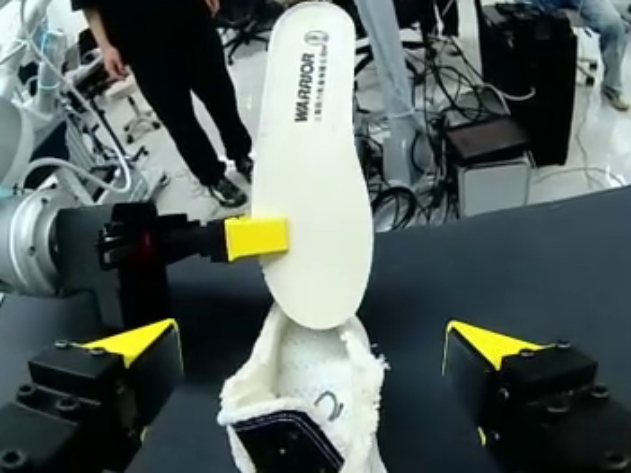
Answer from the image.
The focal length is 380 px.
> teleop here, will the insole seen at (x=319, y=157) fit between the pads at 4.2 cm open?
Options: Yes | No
No
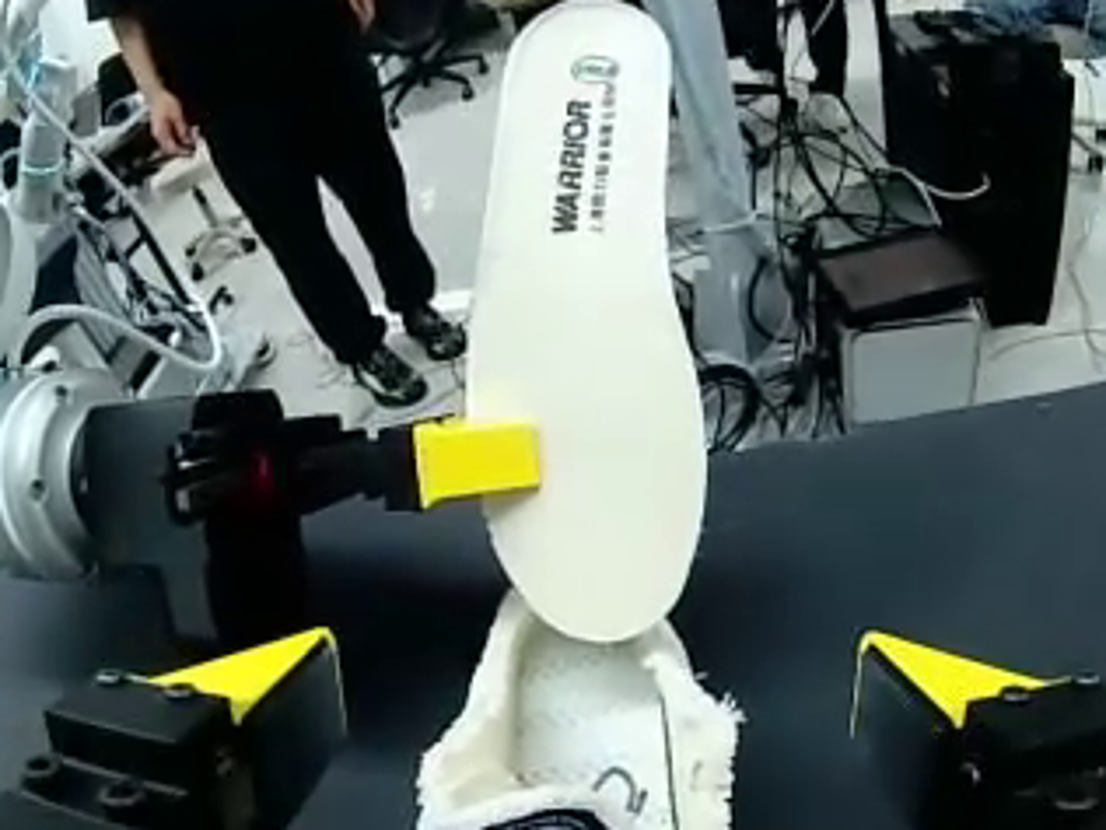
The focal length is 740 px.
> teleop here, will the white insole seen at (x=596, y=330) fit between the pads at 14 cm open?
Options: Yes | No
Yes
